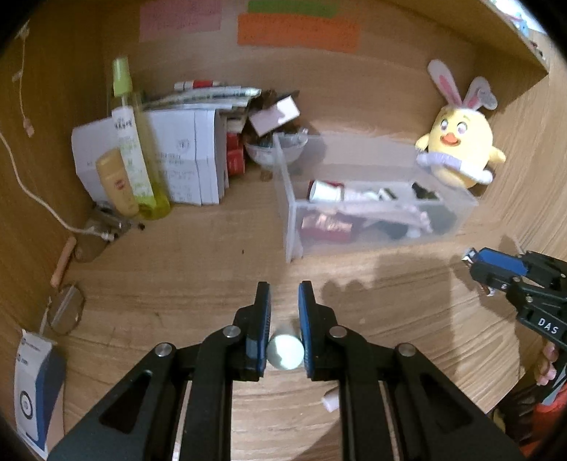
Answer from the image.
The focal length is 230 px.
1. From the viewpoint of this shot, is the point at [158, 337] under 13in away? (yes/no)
yes
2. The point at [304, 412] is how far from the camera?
Looks like 5.1in.
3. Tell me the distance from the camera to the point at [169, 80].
Roughly 11.5in.
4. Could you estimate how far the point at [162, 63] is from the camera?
Depth: 10.5in.
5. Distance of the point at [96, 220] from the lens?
Somewhere near 10.3in.
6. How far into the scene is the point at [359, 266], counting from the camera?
It's about 9.3in away.
